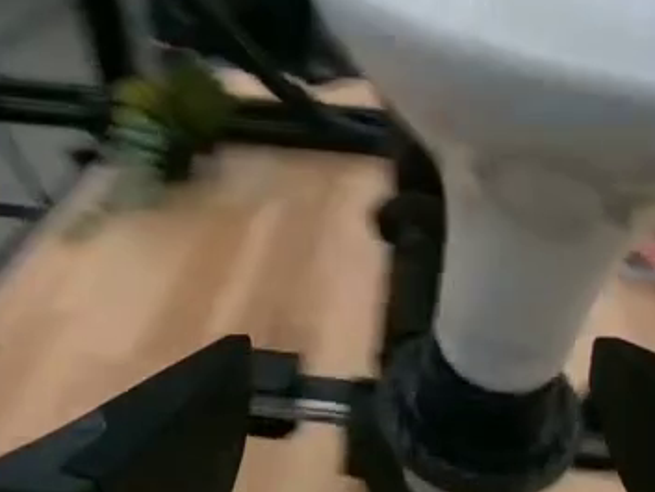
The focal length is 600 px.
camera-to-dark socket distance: 0.155 m
